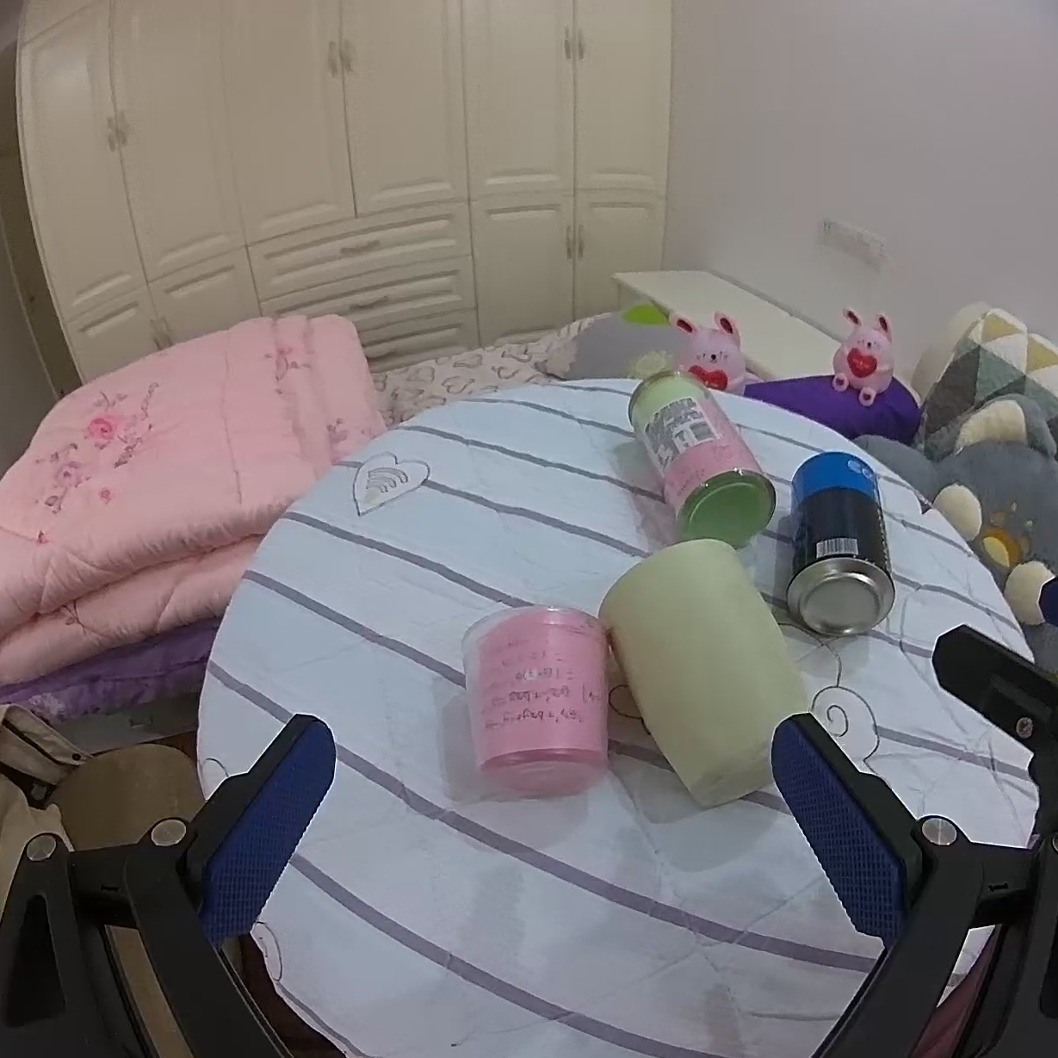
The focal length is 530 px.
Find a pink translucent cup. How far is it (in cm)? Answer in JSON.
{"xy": [540, 698], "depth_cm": 20.7}
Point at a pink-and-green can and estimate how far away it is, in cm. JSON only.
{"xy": [695, 456], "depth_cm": 31.3}
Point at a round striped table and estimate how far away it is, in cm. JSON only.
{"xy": [527, 931], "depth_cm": 18.3}
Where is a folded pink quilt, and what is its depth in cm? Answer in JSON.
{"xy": [157, 481], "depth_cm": 67.2}
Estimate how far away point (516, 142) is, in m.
1.424
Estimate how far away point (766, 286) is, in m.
1.457
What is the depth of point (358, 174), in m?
1.333
